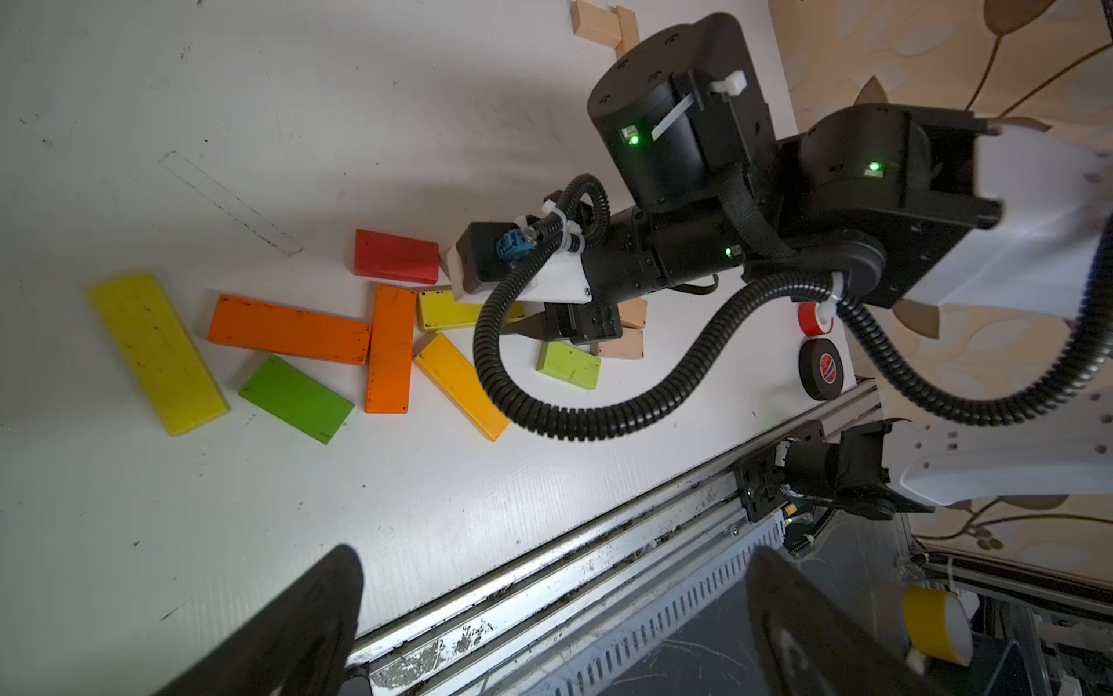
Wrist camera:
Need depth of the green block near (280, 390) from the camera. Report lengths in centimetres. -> 25 cm
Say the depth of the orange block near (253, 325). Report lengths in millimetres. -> 247 mm
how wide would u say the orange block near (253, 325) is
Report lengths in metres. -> 0.03 m
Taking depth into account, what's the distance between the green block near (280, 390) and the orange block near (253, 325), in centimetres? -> 4 cm
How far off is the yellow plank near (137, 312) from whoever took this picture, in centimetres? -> 22 cm
